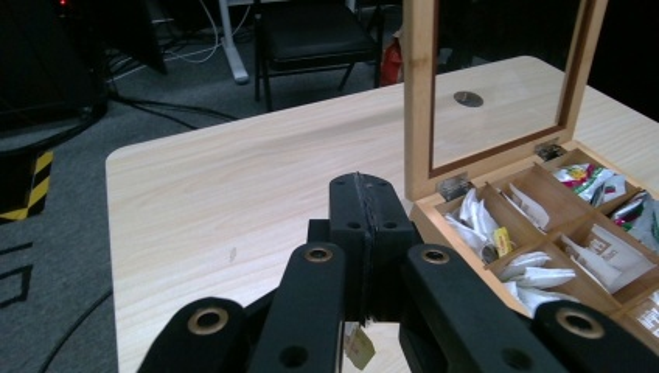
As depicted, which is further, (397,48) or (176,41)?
(176,41)

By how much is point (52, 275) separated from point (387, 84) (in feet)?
5.168

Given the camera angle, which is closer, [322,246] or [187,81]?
[322,246]

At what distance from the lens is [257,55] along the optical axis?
1293mm

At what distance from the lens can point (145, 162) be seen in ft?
1.432

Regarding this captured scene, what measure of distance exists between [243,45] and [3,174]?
136.7 cm

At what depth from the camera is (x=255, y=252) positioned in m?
0.352

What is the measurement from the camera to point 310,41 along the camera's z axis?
117.0 cm

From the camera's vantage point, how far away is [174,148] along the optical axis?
458 millimetres

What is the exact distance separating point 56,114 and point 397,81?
1.584 metres

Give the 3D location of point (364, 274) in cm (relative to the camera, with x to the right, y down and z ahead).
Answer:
(0.9, 2.2, 8.4)

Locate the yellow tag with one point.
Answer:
(358, 347)

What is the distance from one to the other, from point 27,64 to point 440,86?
1.690 metres

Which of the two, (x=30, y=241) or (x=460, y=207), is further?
(x=30, y=241)

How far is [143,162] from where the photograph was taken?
1.431 feet

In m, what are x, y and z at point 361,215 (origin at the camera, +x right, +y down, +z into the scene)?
(0.008, 0.008, 0.089)

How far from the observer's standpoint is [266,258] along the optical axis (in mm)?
348

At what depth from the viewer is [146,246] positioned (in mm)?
352
